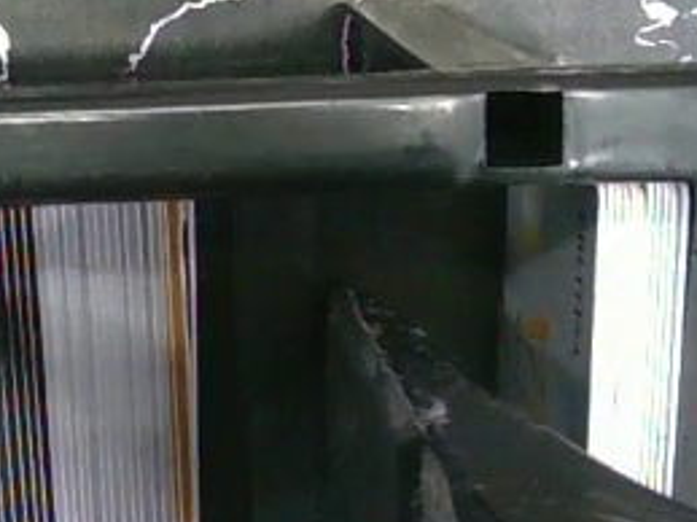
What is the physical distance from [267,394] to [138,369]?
0.016 m

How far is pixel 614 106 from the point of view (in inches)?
4.13

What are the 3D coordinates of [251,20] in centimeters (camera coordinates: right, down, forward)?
(-1.5, -3.7, 17.5)

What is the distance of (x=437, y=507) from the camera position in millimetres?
83

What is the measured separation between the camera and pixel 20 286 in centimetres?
14.3

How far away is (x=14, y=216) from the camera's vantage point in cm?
13.8

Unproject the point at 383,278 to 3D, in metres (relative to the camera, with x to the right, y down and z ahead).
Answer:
(0.004, 0.002, 0.148)

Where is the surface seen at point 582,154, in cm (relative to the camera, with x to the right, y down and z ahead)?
(2.0, -1.0, 10.6)

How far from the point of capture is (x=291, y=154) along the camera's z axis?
0.103 meters

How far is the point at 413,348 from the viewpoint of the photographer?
0.392 feet

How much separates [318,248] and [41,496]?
49mm

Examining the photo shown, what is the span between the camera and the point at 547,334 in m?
0.145

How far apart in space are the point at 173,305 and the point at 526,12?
0.246ft

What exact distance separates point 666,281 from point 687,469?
0.022m

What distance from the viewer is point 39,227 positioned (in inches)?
5.47

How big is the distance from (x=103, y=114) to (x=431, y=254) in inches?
2.34

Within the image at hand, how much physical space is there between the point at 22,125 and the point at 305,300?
5.4 centimetres

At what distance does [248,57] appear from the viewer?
0.177 metres
